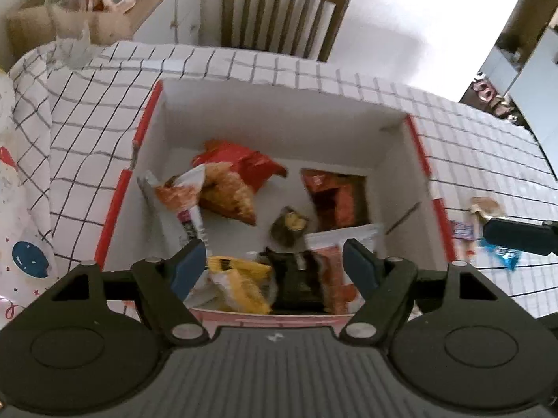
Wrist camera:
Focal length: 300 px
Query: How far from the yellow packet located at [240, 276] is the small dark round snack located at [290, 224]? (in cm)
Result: 7.7cm
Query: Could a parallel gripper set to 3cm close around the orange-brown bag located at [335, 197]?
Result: no
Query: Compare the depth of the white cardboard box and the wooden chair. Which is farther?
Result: the wooden chair
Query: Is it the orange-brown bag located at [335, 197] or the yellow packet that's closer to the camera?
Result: the yellow packet
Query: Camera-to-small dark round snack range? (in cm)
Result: 28.0cm
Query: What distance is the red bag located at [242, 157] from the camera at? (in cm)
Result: 27.1cm
